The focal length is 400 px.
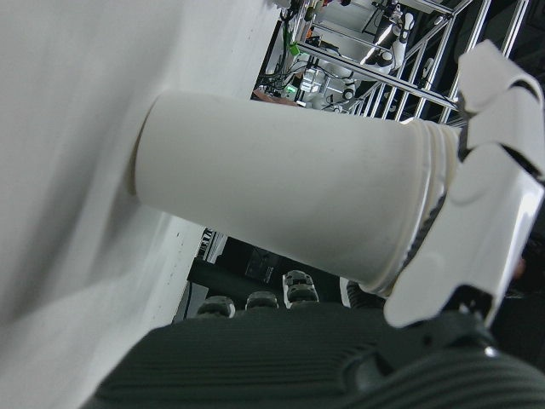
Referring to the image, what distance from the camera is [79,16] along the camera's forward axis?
0.300ft

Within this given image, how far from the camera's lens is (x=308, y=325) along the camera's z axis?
3.39 inches

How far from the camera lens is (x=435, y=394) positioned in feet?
0.20

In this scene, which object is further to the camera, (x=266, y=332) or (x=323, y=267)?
(x=323, y=267)

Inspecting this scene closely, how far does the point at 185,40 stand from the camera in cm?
16.9

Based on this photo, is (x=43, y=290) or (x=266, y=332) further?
(x=43, y=290)

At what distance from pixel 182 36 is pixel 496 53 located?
0.392 ft

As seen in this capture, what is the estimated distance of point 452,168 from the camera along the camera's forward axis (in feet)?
0.40

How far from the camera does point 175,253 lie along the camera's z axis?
0.34m

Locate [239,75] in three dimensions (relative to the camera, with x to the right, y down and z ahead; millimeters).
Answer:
(-29, -112, 336)

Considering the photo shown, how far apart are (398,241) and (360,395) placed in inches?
2.82

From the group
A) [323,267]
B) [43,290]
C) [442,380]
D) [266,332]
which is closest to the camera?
[442,380]

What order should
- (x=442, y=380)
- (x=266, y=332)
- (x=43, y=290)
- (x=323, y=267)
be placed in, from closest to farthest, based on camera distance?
(x=442, y=380) < (x=266, y=332) < (x=43, y=290) < (x=323, y=267)

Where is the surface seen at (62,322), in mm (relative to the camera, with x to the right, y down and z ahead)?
(-78, 43, 146)

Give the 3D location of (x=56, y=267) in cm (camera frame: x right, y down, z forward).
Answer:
(-6.9, 1.9, 12.5)

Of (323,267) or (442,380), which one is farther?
(323,267)

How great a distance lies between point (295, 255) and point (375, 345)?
0.07m

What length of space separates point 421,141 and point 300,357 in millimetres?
86

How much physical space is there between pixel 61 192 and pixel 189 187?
0.05m

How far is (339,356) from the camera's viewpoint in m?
0.07

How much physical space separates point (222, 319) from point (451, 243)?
5.2 cm

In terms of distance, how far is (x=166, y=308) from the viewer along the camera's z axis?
38.8 centimetres

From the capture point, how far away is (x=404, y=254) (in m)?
0.13
